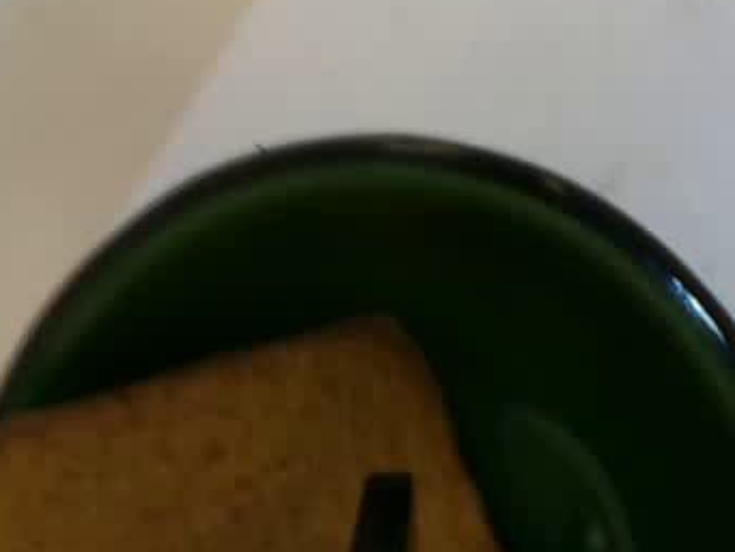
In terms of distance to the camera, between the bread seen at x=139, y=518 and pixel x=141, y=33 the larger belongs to pixel x=141, y=33.
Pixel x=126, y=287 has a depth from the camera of 236 millimetres.
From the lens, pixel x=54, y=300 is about 241 millimetres away.
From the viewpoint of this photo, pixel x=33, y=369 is 239 millimetres away.
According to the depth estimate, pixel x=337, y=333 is 243 millimetres from the camera.
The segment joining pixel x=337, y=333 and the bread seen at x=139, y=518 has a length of 49 millimetres.
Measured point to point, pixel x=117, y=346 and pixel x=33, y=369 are 15 millimetres apart.
